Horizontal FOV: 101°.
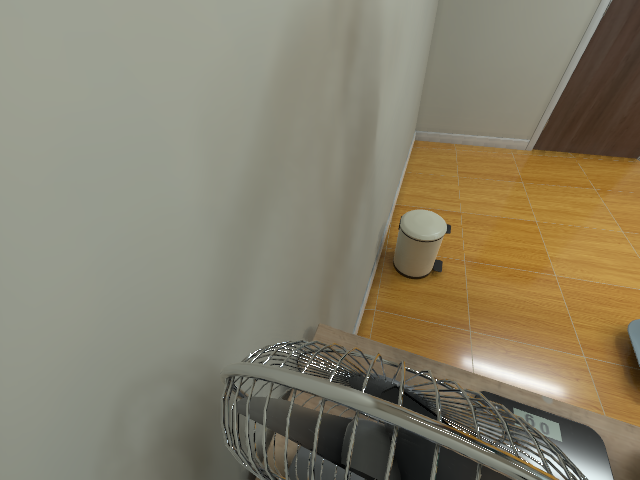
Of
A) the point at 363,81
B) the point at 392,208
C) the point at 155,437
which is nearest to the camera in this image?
the point at 155,437

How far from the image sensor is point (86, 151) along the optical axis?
0.133 metres

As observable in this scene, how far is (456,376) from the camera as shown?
0.475 meters

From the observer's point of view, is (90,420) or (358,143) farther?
(358,143)

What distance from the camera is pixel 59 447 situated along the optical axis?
0.150 meters

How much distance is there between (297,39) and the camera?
293mm

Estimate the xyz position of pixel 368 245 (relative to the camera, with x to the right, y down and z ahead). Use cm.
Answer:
(22.3, 2.5, 122.4)

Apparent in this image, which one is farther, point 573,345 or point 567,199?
point 567,199

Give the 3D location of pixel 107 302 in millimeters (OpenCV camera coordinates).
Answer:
(-126, 37, 158)

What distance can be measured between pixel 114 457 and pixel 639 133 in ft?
11.847

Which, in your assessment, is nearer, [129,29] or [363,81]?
[129,29]

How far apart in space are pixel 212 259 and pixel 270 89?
0.176 metres

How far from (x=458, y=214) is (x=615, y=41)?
1.639 m

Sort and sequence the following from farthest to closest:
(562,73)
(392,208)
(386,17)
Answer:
1. (562,73)
2. (392,208)
3. (386,17)

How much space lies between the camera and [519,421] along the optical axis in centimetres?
13.0

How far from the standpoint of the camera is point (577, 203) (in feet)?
6.609

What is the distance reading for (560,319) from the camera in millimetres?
1414

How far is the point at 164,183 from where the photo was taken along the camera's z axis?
0.581 ft

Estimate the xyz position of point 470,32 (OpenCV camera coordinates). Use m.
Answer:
(1.220, -1.682, 2.156)

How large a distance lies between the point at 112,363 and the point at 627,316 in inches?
85.03

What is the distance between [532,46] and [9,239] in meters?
3.068

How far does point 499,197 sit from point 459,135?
92.2 cm

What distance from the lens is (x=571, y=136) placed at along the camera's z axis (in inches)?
94.15
